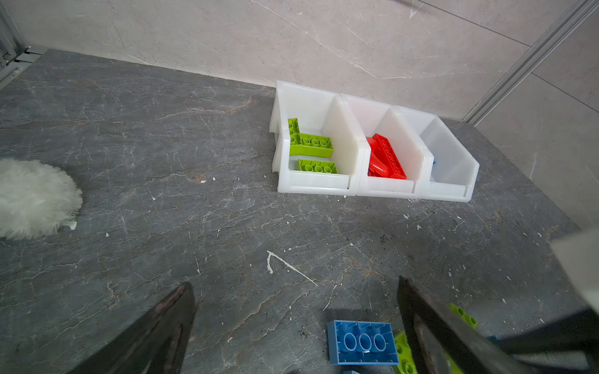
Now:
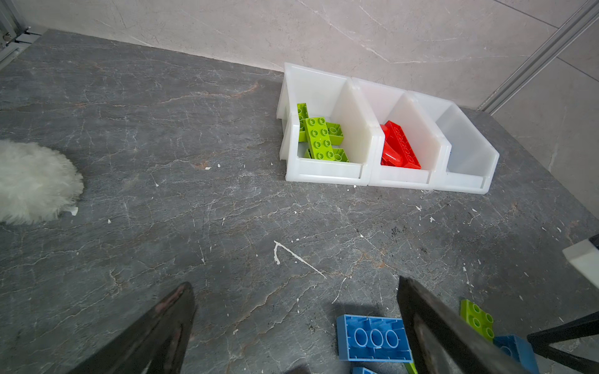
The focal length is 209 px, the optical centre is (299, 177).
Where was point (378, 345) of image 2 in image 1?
[367, 349]
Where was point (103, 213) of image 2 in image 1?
[101, 227]
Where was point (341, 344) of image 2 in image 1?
[332, 349]
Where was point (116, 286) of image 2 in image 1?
[114, 298]
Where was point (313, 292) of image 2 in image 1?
[304, 299]
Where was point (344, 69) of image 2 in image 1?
[334, 84]
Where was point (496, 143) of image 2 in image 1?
[479, 153]
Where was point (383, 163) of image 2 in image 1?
[370, 174]
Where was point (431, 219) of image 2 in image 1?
[418, 226]
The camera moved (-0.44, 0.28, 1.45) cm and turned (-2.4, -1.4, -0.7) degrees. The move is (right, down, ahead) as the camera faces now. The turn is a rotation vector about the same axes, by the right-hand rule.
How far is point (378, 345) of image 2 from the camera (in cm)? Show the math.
In image 1: (367, 349)
Lens distortion: small, but non-square pixels can throw off triangulation
Depth ≈ 19.0 cm
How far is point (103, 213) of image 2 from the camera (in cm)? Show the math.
In image 1: (101, 227)
Lens distortion: small
With the camera's turn undone = (101, 227) rotated by (2.4, 1.4, 0.7) degrees = (112, 215)
Shift in x = 112 - 103 = 9 px, too small to triangulate
Depth ≈ 21.2 cm
